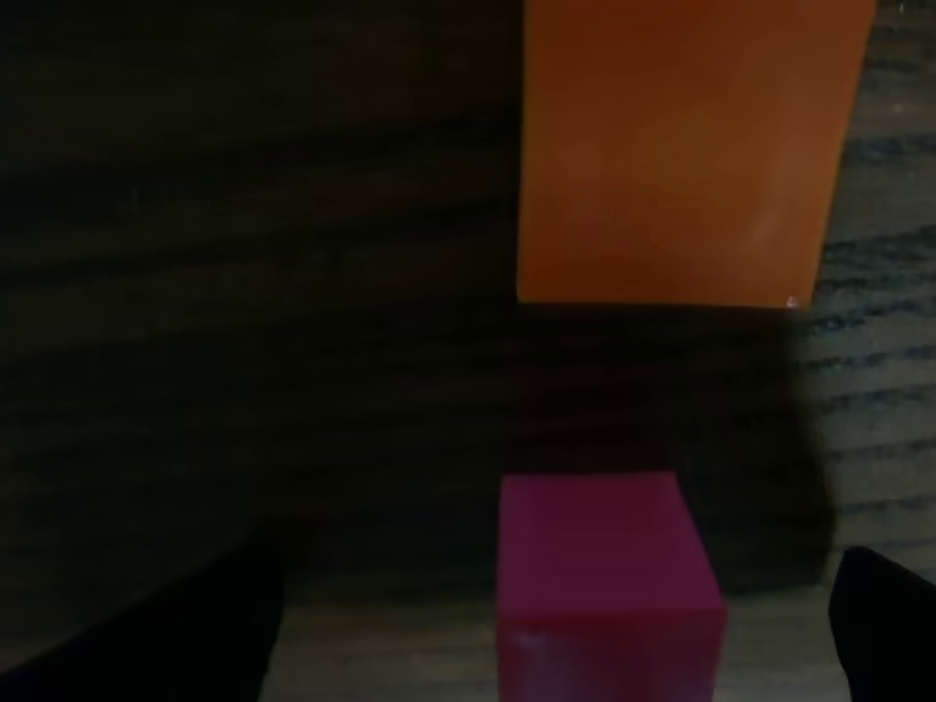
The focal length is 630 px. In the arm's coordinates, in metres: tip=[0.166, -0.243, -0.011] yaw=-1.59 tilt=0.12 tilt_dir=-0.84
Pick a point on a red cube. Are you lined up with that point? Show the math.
Red cube: at (611, 607)
Where the gripper would land: (549, 573)
Error right in the image ≈ 0.005 m
Error up in the image ≈ 0.019 m, after correcting for the viewing angle (in raw pixels, the point is below the landing spot)
Image right, in the arm's axes = (cos(yaw), sin(yaw)) = (cos(-1.59), sin(-1.59)) = (-0.019, -1.000)
Image up, in the arm's axes = (-sin(yaw), cos(yaw)) = (1.000, -0.019)
Move = error right × image right + error up × image up = 0.005 × (-0.019, -1.000) + 0.019 × (1.000, -0.019) = (0.019, -0.005) m
New position = tip + move = (0.166, -0.243) + (0.019, -0.005) = (0.185, -0.248) m
Distance to move = √(0.019² + (-0.005)²) = 0.01965 m
Lined up (within 0.02 m)? 0.01965 < 0.02, so yes
